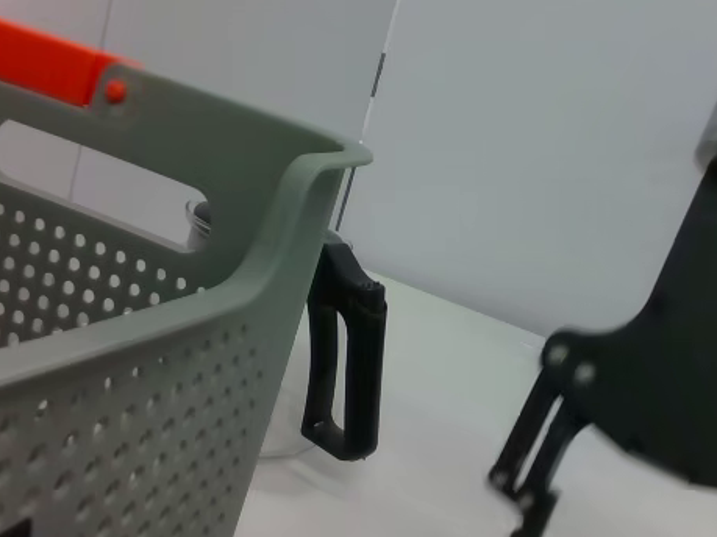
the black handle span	10.7 cm.
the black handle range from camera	47.7 cm.
